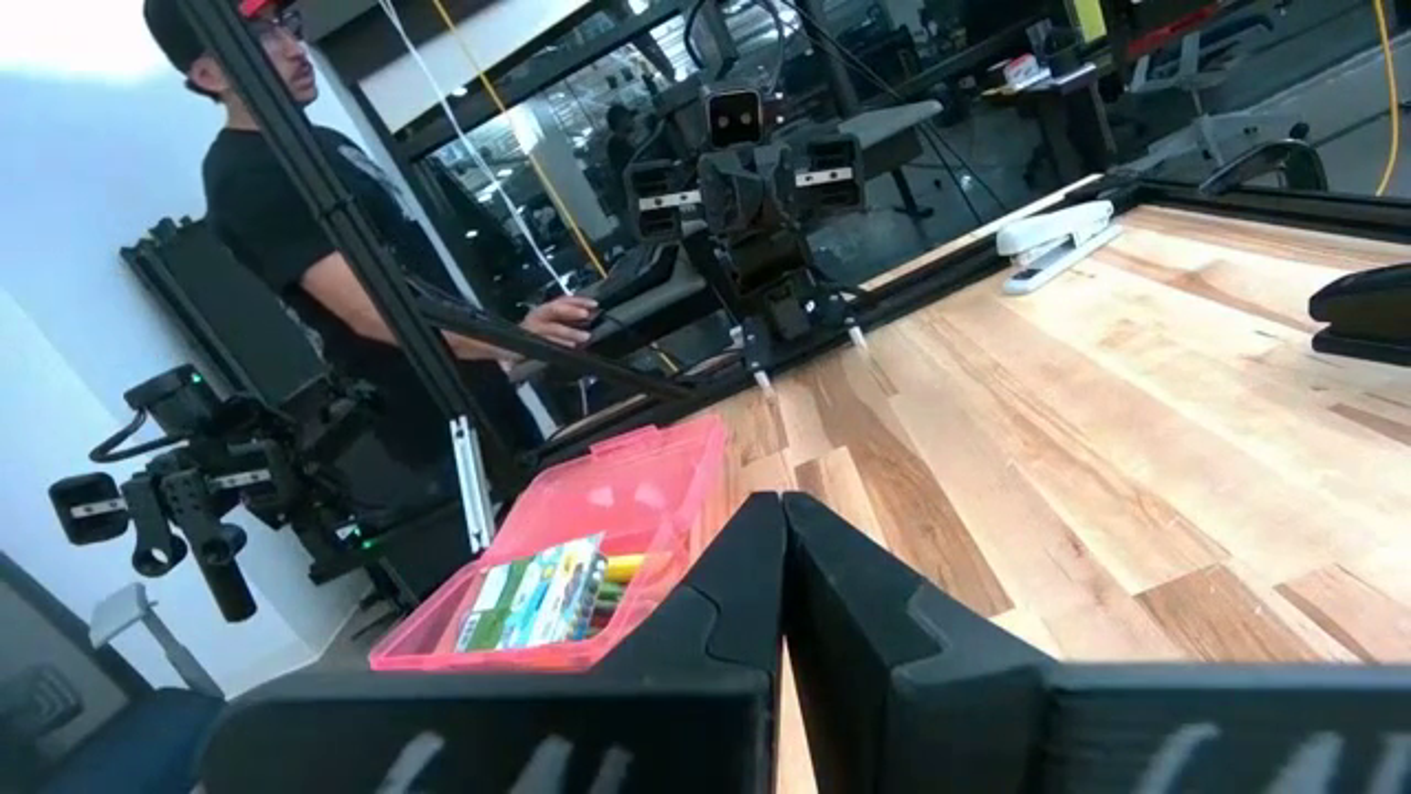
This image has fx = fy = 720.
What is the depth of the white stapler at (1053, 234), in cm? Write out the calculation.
Physical span ≈ 5.4 cm
Edge pixels: (1047, 214), (1064, 269)
Span in pixels = √((1064 − 1047)² + (269 − 214)²) = 58 px
Depth = focal length × physical span ÷ span in pixels = 720 × 5.4 ÷ 58 = 67.0 cm
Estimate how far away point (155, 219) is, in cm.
281.4
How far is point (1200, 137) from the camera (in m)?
3.197
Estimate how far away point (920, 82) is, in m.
3.460
